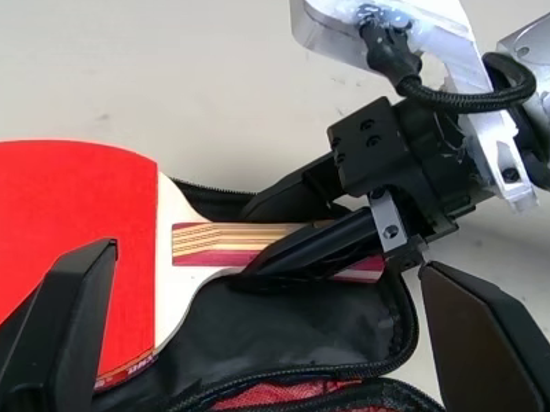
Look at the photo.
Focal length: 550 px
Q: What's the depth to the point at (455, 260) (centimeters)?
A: roughly 31.1 centimeters
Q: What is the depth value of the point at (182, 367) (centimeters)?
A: roughly 21.9 centimeters
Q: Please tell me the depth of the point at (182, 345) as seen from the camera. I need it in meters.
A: roughly 0.227 meters
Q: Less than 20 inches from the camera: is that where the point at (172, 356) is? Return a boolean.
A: true
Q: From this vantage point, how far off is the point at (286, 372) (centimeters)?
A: roughly 22.0 centimeters
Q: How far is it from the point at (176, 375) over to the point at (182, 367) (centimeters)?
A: roughly 0.4 centimeters
